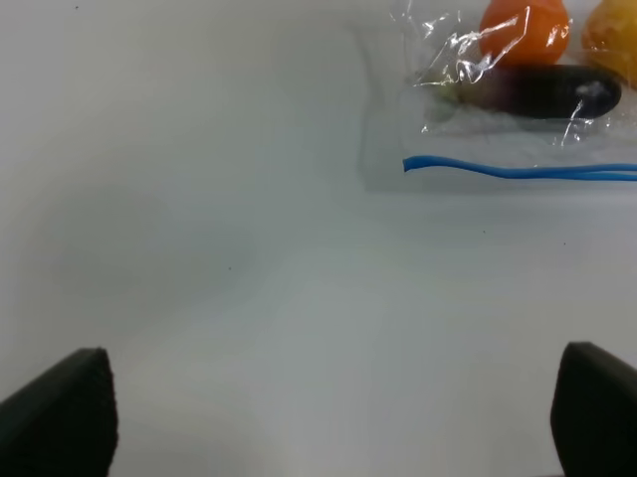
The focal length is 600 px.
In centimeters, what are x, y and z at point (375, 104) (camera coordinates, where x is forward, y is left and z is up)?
(43.8, -4.2, 9.4)

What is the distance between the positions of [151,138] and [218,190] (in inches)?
2.38

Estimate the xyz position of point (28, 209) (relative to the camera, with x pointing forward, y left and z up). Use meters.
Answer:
(0.389, 0.184, 0.017)

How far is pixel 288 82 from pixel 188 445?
0.834ft

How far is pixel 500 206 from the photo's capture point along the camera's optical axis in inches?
16.23

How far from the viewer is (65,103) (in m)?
0.425

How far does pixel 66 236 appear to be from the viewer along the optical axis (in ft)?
1.260

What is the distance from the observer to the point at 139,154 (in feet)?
1.342

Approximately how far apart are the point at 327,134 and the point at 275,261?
103 mm

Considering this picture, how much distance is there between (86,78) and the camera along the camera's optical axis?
435 millimetres

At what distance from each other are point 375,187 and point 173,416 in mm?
194

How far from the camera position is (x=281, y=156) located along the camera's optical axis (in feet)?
1.364

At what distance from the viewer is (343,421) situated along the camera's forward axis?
33.8 centimetres

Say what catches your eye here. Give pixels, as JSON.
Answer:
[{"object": "strip", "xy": [518, 171]}]

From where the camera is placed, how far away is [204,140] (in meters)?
0.416
